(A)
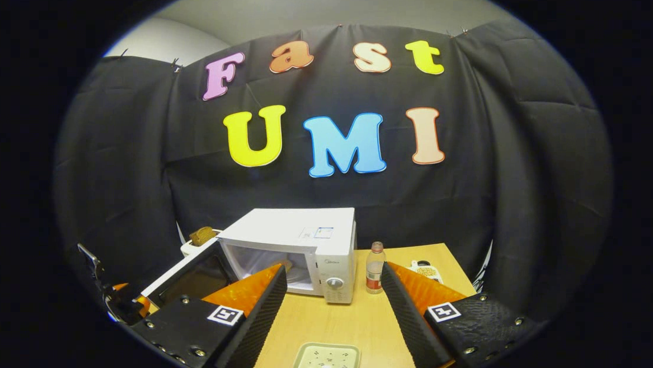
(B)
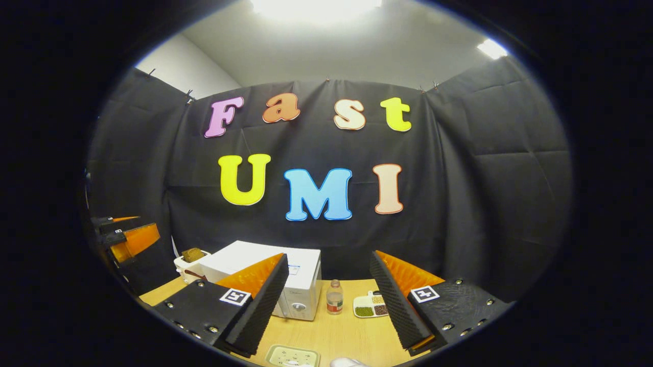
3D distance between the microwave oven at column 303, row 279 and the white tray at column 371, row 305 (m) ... 0.337
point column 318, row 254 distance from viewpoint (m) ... 0.597
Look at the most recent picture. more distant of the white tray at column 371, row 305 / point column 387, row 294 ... white tray at column 371, row 305
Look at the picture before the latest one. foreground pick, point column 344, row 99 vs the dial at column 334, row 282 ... dial at column 334, row 282
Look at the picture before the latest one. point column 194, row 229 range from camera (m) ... 0.855
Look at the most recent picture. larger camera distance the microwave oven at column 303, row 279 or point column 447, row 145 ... point column 447, row 145
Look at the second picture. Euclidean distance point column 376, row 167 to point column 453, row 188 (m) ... 0.457
